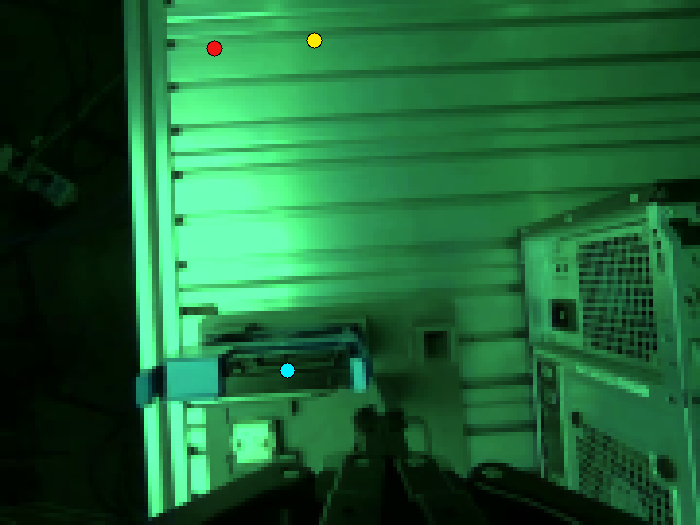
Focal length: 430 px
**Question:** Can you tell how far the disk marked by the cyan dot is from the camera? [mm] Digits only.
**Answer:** 218

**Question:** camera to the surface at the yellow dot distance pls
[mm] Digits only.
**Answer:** 386

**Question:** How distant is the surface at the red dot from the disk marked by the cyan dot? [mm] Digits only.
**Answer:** 312

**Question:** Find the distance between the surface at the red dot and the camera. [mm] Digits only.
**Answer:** 384

